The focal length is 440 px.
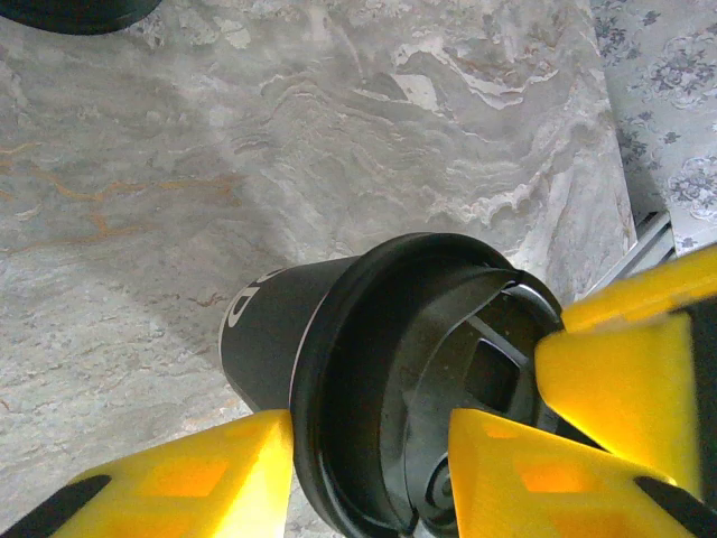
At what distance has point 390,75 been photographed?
247 mm

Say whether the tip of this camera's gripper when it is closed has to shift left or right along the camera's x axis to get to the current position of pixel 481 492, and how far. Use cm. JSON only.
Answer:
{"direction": "right", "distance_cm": 1.7}

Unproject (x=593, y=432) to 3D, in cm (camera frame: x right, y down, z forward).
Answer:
(5.0, 3.5, 9.5)

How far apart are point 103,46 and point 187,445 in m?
0.16

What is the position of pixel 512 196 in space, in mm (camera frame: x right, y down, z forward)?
(106, -52, 314)

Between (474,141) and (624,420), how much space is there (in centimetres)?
23.2

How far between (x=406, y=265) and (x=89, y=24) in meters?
0.15

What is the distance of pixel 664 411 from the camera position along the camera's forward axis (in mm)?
80

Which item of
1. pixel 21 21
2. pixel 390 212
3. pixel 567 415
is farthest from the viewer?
pixel 390 212

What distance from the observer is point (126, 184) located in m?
0.17

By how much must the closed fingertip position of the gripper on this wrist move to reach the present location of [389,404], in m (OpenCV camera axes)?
(0.004, -0.006, 0.003)

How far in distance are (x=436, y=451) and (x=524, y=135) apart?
276mm

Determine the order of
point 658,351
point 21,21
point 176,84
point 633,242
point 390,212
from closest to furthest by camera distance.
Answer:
1. point 658,351
2. point 21,21
3. point 176,84
4. point 390,212
5. point 633,242

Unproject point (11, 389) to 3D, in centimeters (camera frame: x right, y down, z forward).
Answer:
(-12.3, 4.2, 15.2)

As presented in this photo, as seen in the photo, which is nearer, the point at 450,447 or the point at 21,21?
the point at 450,447

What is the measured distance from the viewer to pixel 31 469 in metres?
0.16

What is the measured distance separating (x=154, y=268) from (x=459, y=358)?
0.13m

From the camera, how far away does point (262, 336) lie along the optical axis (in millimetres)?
144

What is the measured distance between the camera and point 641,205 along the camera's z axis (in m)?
0.49

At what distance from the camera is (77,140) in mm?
162

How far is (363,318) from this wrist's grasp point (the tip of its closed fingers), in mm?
27

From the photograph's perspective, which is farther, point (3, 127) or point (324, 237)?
point (324, 237)

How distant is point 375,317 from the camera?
10.7cm

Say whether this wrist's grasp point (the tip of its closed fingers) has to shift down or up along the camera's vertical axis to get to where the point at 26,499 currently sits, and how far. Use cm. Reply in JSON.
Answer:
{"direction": "down", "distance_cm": 4.7}

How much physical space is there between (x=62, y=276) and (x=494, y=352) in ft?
0.50

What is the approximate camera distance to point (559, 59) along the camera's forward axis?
0.34 meters

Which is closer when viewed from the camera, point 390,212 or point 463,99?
point 390,212
